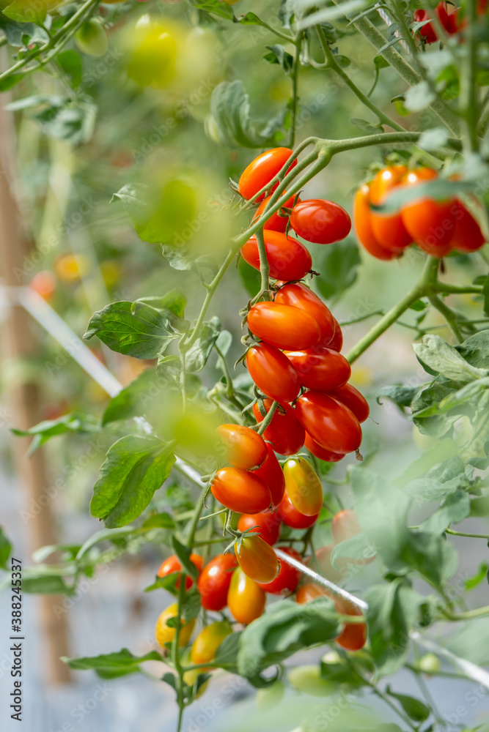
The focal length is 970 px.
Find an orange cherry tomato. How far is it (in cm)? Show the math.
Location: (279, 255)
Edges: (243, 244), (311, 266)
Apparent size = √((311 - 243)² + (266 - 244)²) = 71 px
Real size ≈ 3.6 cm
Depth = focal length × real size / apparent size = 970 × 3.6 / 71 = 49.2 cm
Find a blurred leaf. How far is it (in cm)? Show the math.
Location: (130, 479)
Edges: (103, 519), (157, 439)
Apparent size = √((157 - 103)² + (519 - 439)²) = 97 px
Real size ≈ 5.3 cm
Depth = focal length × real size / apparent size = 970 × 5.3 / 97 = 53.0 cm
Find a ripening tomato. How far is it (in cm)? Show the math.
Location: (388, 222)
Edges: (385, 167), (392, 251)
Apparent size = √((392 - 385)² + (251 - 167)²) = 84 px
Real size ≈ 3.8 cm
Depth = focal length × real size / apparent size = 970 × 3.8 / 84 = 43.9 cm
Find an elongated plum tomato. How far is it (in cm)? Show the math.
Location: (429, 217)
Edges: (416, 170), (440, 256)
Apparent size = √((440 - 416)² + (256 - 170)²) = 89 px
Real size ≈ 3.8 cm
Depth = focal length × real size / apparent size = 970 × 3.8 / 89 = 41.4 cm
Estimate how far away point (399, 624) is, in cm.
42.9
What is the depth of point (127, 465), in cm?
52.9
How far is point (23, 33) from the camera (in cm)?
67.3
